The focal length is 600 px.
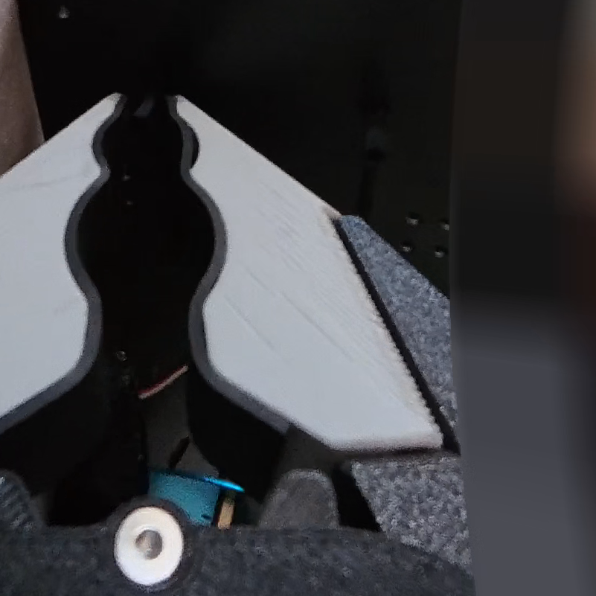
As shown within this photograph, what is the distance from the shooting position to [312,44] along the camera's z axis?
0.425 ft

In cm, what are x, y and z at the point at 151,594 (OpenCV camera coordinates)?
(-1.3, 2.3, 5.4)

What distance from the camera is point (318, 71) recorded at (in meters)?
0.134

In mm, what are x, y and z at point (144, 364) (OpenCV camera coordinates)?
(-52, 21, 205)

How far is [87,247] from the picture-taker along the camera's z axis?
0.298 feet

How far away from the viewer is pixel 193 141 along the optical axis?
11.1 cm

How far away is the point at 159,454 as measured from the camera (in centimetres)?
22.9

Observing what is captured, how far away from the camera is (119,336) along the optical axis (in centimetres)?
19.8

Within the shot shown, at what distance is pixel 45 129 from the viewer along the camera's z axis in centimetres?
15.5

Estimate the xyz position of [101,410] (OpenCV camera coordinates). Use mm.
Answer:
(-26, 14, 79)

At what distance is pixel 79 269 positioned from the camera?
0.082 metres

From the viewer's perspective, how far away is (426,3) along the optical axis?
0.399 feet
